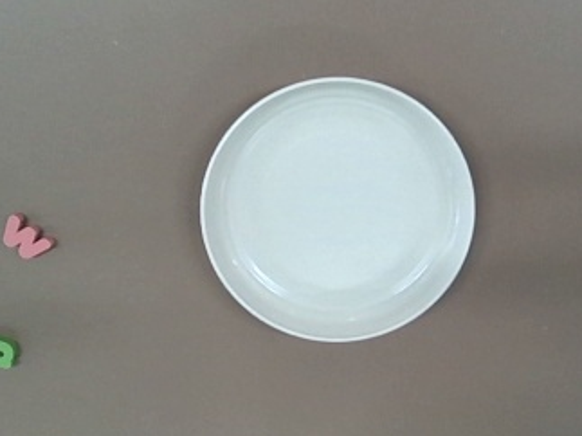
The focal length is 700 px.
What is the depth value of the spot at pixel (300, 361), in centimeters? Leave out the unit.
56.4
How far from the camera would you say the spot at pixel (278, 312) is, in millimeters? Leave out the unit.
535
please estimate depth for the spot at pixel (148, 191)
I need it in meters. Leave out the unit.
0.531
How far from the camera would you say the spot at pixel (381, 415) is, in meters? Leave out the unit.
0.575
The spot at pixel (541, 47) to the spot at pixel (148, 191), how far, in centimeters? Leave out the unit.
30.5
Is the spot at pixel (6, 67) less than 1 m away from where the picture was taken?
Yes.
